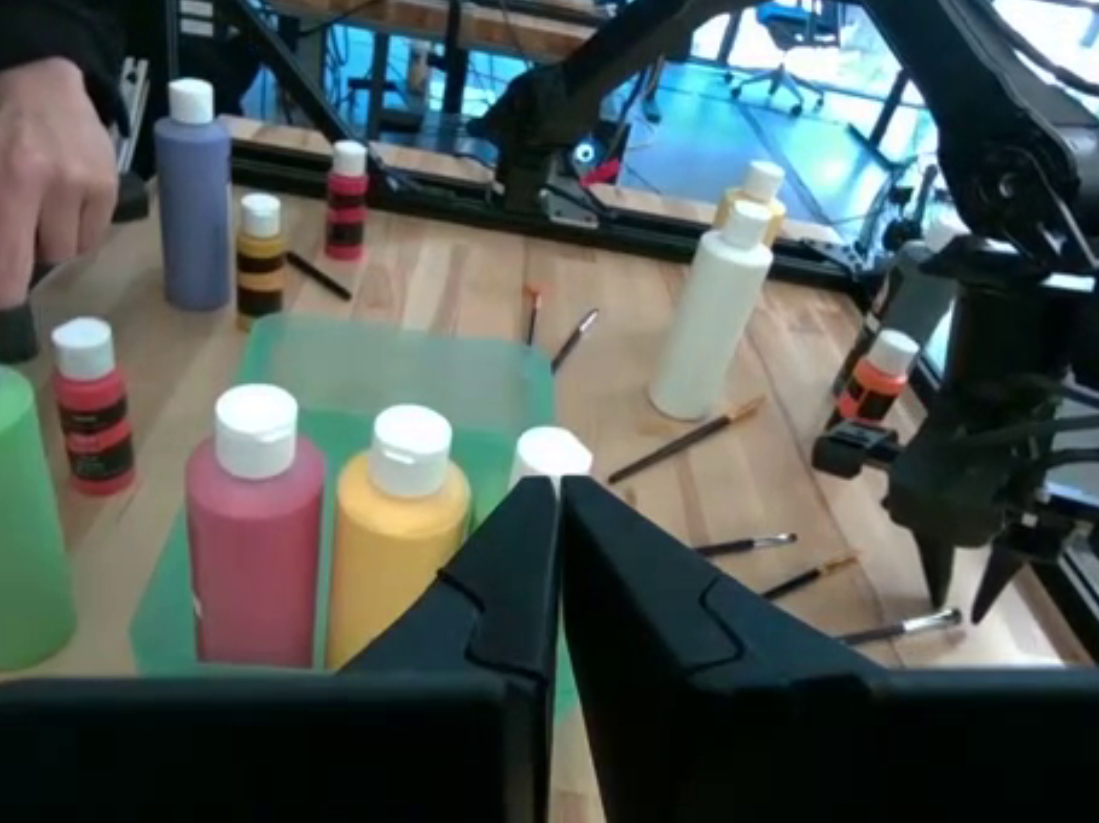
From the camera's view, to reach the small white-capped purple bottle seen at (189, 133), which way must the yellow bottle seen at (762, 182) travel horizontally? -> left
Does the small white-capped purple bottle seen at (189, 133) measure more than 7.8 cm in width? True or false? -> False
